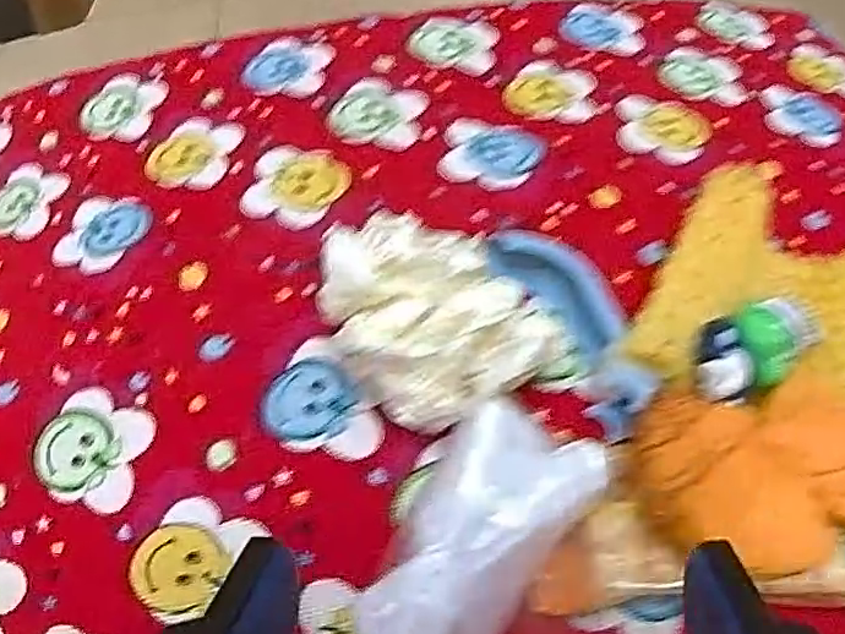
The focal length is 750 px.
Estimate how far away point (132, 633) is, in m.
0.168
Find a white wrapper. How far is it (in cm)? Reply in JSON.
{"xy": [436, 335], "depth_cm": 17.6}
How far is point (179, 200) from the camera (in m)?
0.249
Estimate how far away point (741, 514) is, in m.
0.155
